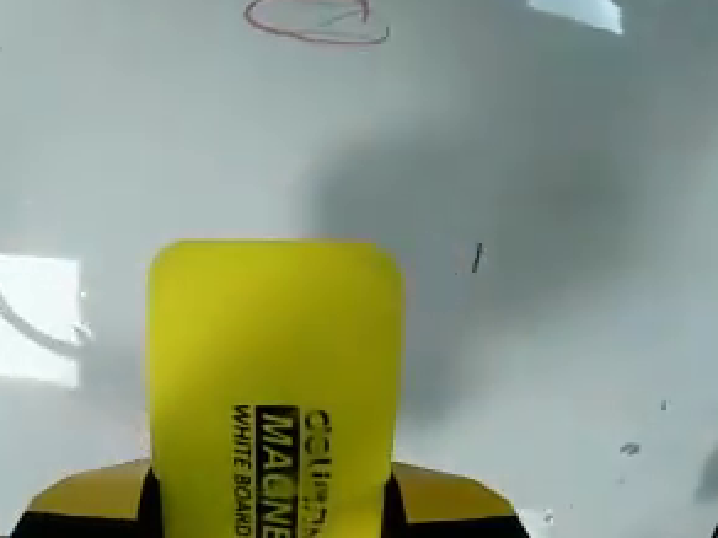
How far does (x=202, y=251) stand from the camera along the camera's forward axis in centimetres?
8.7

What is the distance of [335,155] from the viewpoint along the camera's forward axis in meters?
0.184

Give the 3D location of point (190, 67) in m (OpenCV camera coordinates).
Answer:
(-0.059, -0.073, 0.170)

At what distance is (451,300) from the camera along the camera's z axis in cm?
20.2

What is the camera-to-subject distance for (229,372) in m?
0.087

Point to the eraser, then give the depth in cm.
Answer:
(274, 431), 8.8 cm

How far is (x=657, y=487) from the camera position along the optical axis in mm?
248

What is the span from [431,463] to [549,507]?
0.079 metres

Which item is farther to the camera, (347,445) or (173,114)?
(173,114)

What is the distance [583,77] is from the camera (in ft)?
0.649

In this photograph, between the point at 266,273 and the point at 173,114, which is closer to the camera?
the point at 266,273

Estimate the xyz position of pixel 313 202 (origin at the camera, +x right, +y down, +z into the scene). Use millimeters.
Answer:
(-16, -24, 186)

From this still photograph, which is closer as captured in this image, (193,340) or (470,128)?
(193,340)

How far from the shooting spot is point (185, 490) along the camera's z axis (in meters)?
0.085

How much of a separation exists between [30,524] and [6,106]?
0.162 meters

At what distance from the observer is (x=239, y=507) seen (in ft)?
0.284

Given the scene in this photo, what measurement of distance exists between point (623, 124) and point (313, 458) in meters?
0.198

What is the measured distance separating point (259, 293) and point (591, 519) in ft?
0.820
